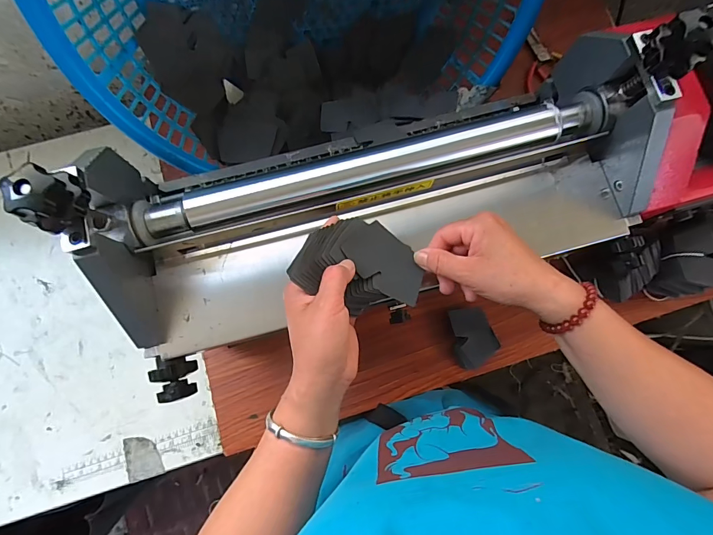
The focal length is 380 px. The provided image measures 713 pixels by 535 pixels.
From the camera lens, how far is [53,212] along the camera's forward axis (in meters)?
0.28

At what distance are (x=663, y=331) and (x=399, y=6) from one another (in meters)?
1.06

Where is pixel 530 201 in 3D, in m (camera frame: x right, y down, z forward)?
(0.191, -0.073, 0.421)

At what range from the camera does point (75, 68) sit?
397mm

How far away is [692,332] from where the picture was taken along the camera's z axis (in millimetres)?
983

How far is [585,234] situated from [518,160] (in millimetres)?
105

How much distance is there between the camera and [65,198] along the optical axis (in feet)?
0.92

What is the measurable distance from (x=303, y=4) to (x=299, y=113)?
13.3cm

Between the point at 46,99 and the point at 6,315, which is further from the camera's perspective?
the point at 46,99

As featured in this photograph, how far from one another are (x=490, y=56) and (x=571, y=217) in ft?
0.84

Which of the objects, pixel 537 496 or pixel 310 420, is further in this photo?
pixel 310 420

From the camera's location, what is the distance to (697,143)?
1.259 ft

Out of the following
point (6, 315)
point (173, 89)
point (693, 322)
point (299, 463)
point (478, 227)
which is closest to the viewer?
point (299, 463)

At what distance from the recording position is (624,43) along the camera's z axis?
14.18 inches

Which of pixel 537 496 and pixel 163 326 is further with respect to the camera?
pixel 163 326

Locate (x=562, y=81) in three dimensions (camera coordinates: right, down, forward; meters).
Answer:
(0.241, -0.217, 0.448)

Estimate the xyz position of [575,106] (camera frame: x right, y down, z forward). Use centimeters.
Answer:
(22.8, -16.8, 40.1)

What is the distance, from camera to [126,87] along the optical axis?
17.78 inches

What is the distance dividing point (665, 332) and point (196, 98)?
1.23m

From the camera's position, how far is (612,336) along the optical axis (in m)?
0.30

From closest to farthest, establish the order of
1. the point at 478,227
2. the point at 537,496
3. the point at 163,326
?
the point at 537,496, the point at 478,227, the point at 163,326

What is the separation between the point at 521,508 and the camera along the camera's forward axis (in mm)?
193

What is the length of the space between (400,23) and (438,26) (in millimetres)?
55
